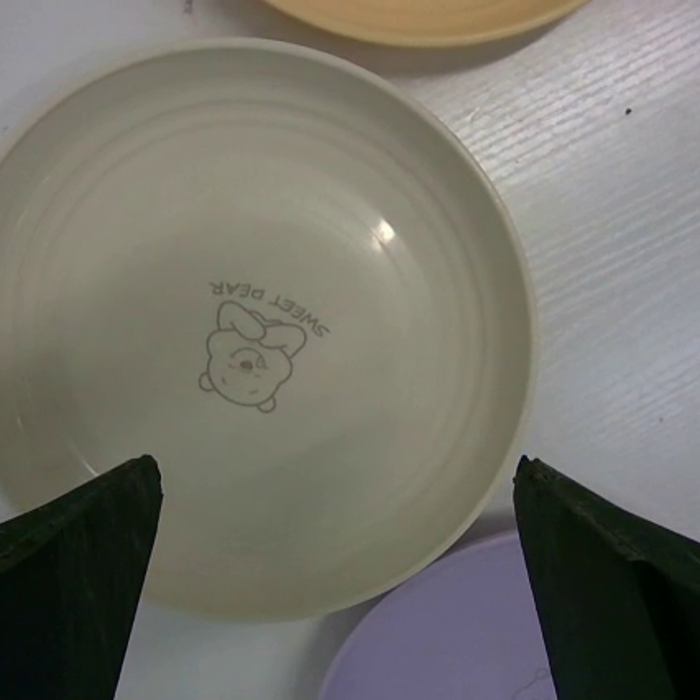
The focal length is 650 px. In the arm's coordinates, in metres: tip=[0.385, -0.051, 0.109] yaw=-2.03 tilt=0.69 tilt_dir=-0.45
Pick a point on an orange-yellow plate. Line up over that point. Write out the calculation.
Orange-yellow plate: pixel (403, 32)
Spot straight below the gripper: (346, 398)
Gap right in the image ≈ 0.020 m
Gap up in the image ≈ 0.122 m
Image right, in the arm's axes = (cos(yaw), sin(yaw)) = (cos(-2.03), sin(-2.03)) = (-0.443, -0.896)
Image up, in the arm's axes = (-sin(yaw), cos(yaw)) = (0.896, -0.443)
Move = gap right * image right + gap up * image up = 0.020 * (-0.443, -0.896) + 0.122 * (0.896, -0.443) = (0.100, -0.072) m
Goal = tip + move = (0.385, -0.051) + (0.100, -0.072) = (0.485, -0.123) m
Distance to move = sqrt(0.100^2 + (-0.072)^2) = 0.123 m
Lined up to begin with (within 0.02 m)? 0.123 >= 0.02, so no
